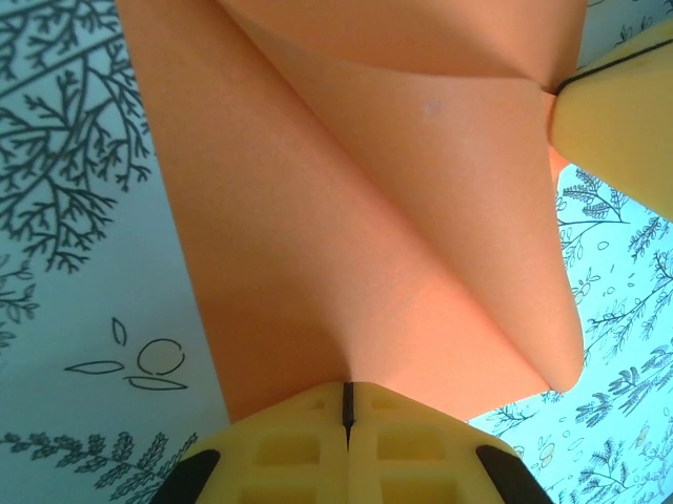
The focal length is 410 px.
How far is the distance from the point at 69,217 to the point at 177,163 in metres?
0.016

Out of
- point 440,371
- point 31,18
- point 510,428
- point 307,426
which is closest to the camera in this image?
point 31,18

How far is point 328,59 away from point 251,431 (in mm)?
63

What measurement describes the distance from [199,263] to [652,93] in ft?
0.280

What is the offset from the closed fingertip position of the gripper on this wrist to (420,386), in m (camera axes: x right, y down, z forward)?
(0.019, 0.001, 0.013)

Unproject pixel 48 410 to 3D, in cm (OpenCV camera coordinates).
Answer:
(-4.5, 2.5, 6.3)

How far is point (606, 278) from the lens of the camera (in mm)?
142

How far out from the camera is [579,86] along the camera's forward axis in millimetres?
85

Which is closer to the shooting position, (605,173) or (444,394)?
(605,173)

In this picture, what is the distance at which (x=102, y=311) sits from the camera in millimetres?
63

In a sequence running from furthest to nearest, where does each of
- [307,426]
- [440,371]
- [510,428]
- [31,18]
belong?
[510,428] > [440,371] > [307,426] > [31,18]

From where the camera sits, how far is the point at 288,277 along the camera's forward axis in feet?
0.252

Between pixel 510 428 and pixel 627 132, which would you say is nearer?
pixel 627 132

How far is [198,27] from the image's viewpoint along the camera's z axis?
0.057m

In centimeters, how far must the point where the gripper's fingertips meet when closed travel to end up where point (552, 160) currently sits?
7.9

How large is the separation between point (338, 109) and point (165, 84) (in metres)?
0.027

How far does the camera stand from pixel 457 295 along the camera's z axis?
10.1cm

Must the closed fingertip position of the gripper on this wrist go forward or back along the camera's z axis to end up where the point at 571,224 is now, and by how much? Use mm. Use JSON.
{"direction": "forward", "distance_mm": 26}

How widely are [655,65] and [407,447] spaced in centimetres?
8.2

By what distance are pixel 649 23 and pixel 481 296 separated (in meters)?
0.085

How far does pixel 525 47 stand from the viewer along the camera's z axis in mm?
83

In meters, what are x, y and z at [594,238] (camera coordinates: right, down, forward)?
(0.081, -0.004, 0.129)

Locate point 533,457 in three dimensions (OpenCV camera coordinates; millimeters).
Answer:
(76, 80, 159)

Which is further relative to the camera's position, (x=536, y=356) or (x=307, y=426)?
(x=536, y=356)

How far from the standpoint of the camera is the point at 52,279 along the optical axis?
0.058m

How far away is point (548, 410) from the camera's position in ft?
0.499

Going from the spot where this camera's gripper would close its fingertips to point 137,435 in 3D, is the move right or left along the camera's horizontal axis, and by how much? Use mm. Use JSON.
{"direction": "left", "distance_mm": 38}
